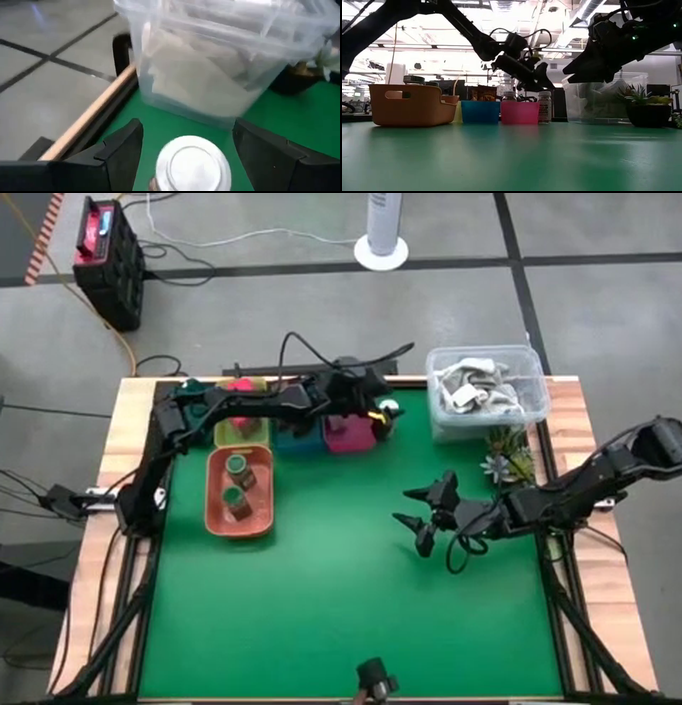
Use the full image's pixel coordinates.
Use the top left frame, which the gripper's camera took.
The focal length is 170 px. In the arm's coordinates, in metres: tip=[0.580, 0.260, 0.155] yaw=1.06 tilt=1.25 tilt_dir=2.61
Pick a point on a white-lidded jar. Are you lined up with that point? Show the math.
White-lidded jar: at (192, 163)
Spot straight below the gripper: (185, 137)
Gap right in the picture: about 0.003 m
Gap up in the picture: about -0.016 m
Picture right, in the arm's axes = (cos(yaw), sin(yaw)) = (cos(1.06), sin(1.06)) = (0.489, 0.872)
Picture up, in the arm's axes = (-sin(yaw), cos(yaw)) = (-0.872, 0.489)
Move = gap right * picture right + gap up * picture up = 0.003 * (0.489, 0.872) + (-0.016) * (-0.872, 0.489) = (0.015, -0.005) m
Goal = tip + move = (0.580, 0.260) + (0.015, -0.005) = (0.595, 0.255) m
Distance to move = sqrt(0.015^2 + (-0.005)^2) = 0.016 m
Lined up (within 0.02 m)? 0.016 < 0.02, so yes
